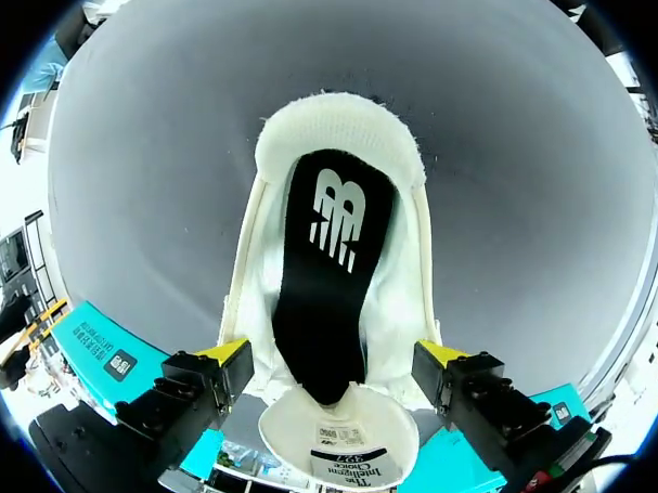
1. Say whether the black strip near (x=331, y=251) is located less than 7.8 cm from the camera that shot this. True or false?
False
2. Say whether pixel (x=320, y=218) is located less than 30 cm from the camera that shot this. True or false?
True
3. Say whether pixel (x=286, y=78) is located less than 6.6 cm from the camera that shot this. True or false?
False
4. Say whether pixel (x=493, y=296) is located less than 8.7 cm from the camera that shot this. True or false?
False
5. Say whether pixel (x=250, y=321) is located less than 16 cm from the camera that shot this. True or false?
True
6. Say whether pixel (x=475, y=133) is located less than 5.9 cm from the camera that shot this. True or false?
False
